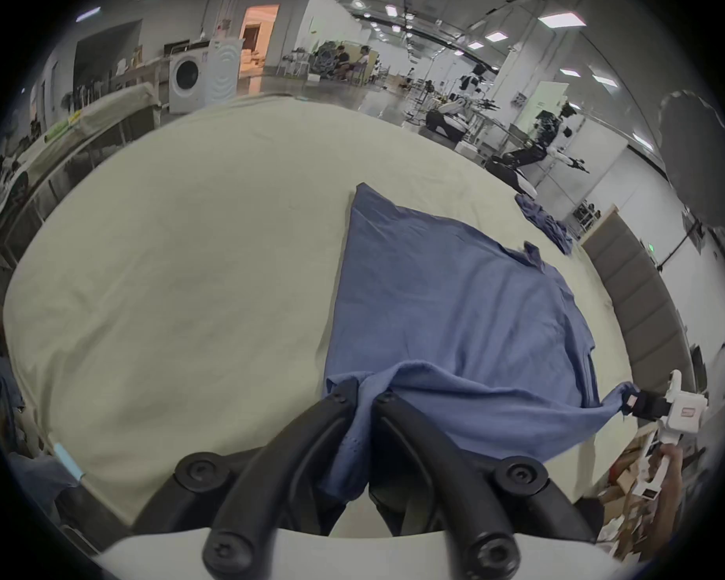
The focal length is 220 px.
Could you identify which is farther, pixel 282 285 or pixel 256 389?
pixel 282 285

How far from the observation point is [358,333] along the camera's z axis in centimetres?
19.9

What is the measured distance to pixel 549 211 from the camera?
7.434 ft

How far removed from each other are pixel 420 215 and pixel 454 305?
173mm

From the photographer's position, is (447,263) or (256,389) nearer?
(256,389)

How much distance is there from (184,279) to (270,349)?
0.12 metres

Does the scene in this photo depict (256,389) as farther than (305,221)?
No

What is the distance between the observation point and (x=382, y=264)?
0.26 metres

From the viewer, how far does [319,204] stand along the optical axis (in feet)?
0.96

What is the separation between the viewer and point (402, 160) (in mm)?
491

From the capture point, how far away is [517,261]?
1.266 feet

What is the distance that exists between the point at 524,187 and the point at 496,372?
107.28 inches

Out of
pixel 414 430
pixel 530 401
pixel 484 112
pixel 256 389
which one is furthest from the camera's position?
pixel 484 112

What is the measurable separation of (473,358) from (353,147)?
49.6 cm

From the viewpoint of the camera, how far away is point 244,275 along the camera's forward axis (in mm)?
198

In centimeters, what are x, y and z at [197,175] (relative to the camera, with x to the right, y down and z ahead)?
(-26.3, -18.0, 26.0)

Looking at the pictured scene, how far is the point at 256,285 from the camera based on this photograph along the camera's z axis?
0.20 metres

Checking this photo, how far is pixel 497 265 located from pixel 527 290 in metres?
0.08

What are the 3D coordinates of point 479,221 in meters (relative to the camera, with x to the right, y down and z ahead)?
(0.256, -0.149, 0.432)

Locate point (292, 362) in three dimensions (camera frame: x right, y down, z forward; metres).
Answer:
(-0.057, 0.059, 0.169)

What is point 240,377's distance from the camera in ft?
0.49

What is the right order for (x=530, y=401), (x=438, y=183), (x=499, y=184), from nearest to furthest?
(x=530, y=401), (x=438, y=183), (x=499, y=184)
